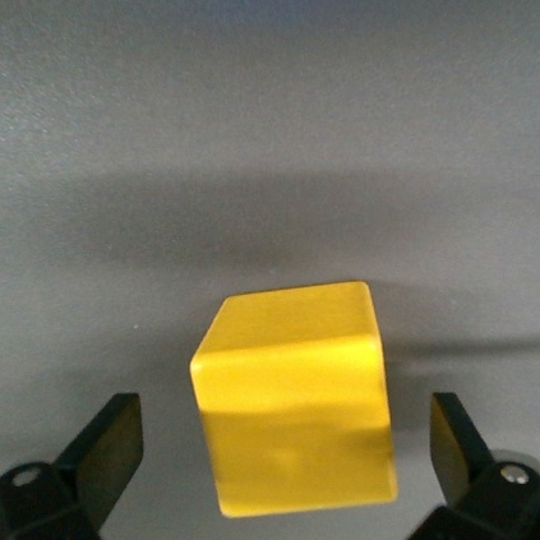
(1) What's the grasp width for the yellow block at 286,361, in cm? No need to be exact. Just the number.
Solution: 5
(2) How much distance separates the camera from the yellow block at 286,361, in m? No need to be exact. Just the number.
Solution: 0.13
